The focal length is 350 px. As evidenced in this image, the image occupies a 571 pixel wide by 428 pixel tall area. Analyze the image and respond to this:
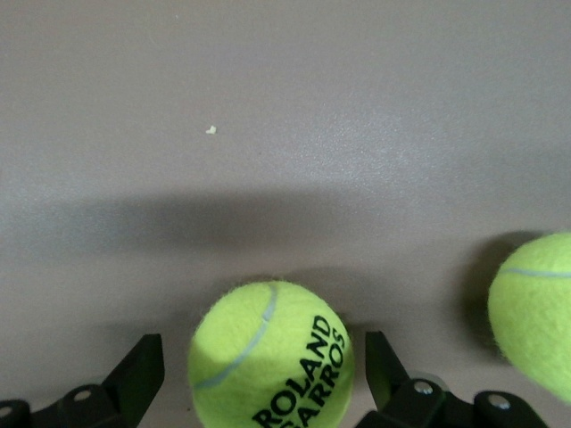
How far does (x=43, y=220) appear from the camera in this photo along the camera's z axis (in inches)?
6.84

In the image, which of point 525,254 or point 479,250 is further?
point 479,250

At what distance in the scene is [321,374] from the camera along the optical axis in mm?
119

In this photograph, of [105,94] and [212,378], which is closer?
[212,378]

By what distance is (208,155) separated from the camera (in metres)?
0.169

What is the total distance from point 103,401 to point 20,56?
0.552 ft

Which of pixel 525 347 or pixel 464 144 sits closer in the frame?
pixel 525 347

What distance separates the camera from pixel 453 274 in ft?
0.557

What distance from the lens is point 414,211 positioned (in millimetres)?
168

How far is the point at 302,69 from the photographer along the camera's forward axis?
0.165m

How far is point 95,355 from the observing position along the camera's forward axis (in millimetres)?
177

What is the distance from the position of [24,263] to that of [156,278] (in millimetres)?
69

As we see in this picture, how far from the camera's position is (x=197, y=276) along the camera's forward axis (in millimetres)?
173

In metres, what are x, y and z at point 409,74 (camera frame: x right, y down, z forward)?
(0.059, -0.067, 0.164)

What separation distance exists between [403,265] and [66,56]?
195 mm

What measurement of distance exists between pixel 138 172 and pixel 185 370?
0.104 meters

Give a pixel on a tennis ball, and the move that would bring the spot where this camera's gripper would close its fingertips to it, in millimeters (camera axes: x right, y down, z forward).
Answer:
(270, 357), offset (5, -12, -47)

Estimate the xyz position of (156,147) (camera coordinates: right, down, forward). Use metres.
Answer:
(-0.065, -0.034, 0.170)
